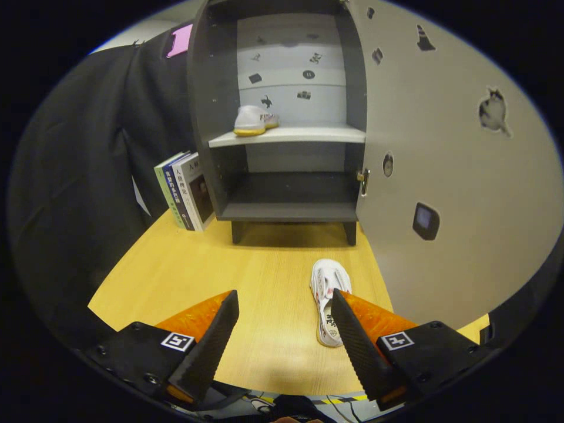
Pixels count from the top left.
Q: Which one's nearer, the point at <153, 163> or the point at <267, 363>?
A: point at <267, 363>
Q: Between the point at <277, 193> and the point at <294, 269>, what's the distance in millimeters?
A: 220
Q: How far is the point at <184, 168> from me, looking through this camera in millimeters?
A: 462
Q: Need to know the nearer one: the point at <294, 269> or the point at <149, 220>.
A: point at <294, 269>
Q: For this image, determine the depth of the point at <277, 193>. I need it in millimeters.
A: 492
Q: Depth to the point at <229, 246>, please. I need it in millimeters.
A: 511
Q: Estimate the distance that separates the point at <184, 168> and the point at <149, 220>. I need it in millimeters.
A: 555
